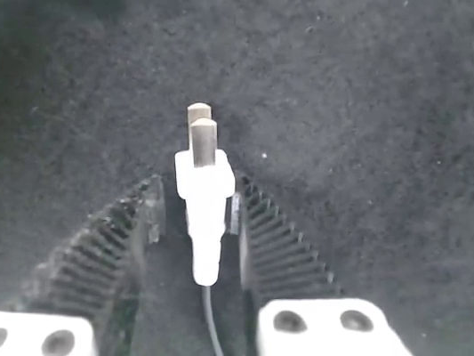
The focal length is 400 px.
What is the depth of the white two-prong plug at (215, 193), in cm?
10.8
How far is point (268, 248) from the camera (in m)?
0.09
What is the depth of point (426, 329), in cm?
13.9
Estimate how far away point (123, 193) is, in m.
0.12
